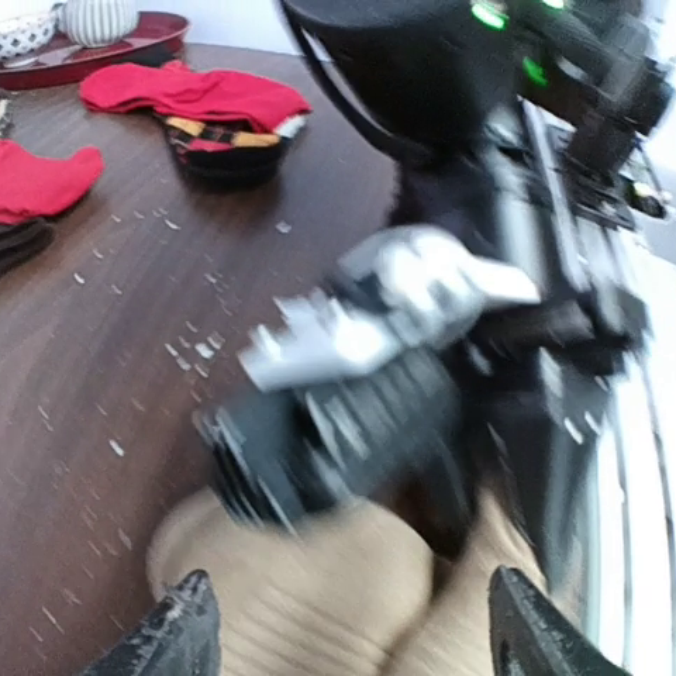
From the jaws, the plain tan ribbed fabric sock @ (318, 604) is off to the left as seen in the photo.
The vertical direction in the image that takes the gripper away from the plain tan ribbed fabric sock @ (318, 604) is up.
